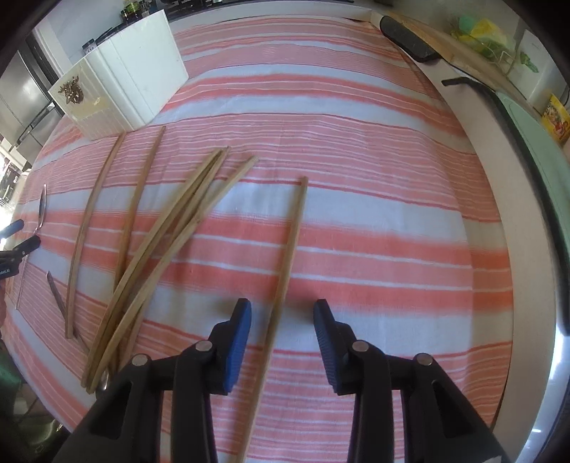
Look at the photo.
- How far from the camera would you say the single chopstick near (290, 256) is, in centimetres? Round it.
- 13 cm
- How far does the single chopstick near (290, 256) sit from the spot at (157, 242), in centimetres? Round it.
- 9 cm
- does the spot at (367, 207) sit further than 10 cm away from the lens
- Yep
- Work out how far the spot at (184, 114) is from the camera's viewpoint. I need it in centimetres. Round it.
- 18 cm
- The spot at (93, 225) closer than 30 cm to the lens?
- Yep
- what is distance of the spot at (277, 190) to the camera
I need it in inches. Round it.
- 6 in
